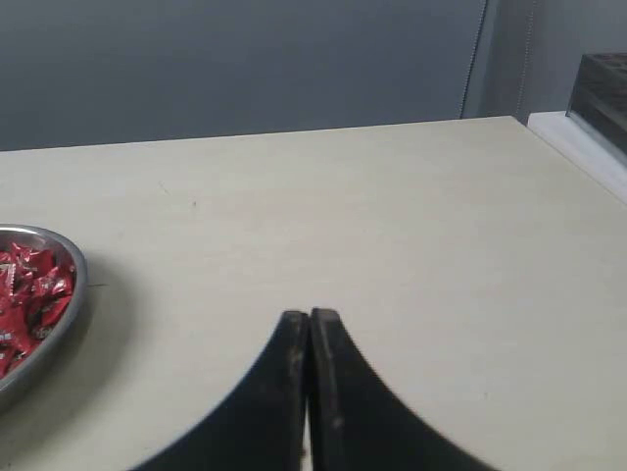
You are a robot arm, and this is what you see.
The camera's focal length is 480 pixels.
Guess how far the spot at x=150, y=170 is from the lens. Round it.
Roughly 59cm

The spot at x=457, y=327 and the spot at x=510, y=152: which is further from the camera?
The spot at x=510, y=152

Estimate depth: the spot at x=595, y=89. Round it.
Roughly 59cm

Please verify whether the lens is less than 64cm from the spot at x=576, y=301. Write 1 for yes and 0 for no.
1

